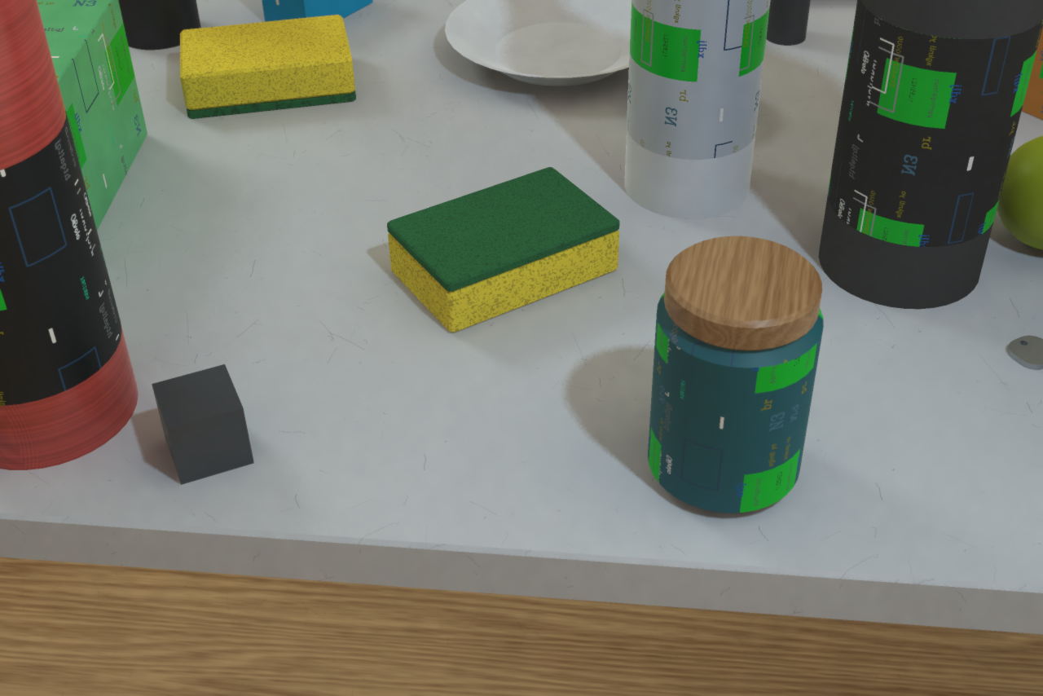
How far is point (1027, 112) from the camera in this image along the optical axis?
2.819 feet

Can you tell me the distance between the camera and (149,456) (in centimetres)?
61.5

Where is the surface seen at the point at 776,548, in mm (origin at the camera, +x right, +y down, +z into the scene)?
(110, 87, 564)

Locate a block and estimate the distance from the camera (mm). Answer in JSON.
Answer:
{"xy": [203, 424], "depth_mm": 585}

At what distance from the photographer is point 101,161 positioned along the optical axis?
30.39 inches

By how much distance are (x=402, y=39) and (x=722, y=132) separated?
0.321 metres

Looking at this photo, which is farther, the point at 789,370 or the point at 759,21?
the point at 759,21

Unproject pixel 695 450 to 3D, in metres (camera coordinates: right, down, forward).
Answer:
(0.074, 0.044, 0.556)

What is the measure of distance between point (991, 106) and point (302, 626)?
1.267 m

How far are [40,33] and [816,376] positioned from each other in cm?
39.1

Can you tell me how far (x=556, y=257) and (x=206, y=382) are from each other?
19.9 centimetres

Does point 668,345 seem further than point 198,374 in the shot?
No

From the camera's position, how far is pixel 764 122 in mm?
856

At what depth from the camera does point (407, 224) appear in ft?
2.320

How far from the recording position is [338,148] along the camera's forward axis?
0.838 m

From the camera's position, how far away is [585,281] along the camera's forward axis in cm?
71.7

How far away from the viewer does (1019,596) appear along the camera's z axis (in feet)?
1.797

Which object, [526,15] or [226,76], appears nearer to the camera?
[226,76]
